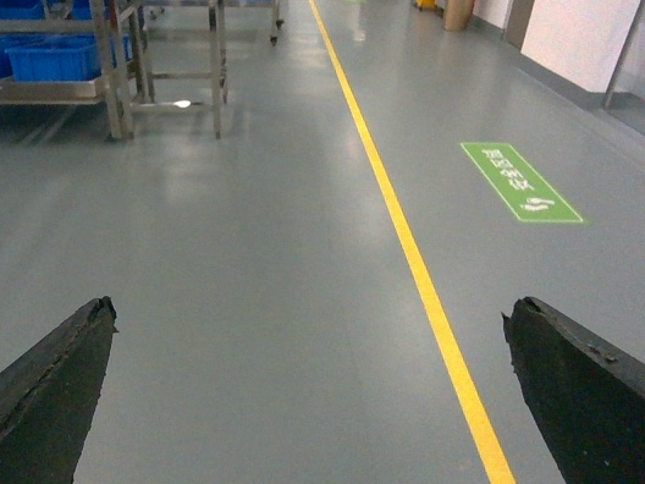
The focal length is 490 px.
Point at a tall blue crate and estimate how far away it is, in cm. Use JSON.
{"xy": [65, 56], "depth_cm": 227.7}
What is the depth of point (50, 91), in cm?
233.5
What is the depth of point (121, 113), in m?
2.625
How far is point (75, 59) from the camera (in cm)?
228.3
